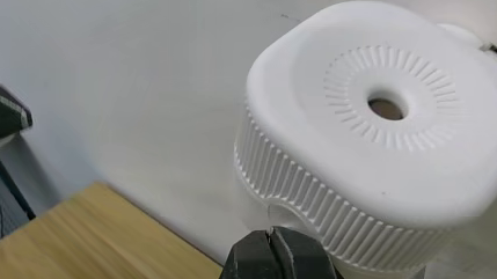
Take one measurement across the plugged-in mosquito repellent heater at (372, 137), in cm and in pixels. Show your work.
Real size ≈ 5.5 cm
Edges: (252, 66), (488, 207)
Size in the image = √((488 - 252)² + (207 - 66)²) = 275 px
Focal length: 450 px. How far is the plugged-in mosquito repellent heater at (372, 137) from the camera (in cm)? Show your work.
Distance from the camera = focal length × real size / size in the image = 450 × 5.5 / 275 = 9.0 cm
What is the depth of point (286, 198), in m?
0.094
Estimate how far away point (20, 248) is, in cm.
50.6
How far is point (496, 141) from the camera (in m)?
0.094
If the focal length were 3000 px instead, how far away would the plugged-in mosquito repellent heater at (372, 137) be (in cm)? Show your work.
Distance from the camera = focal length × real size / size in the image = 3000 × 5.5 / 275 = 60.0 cm
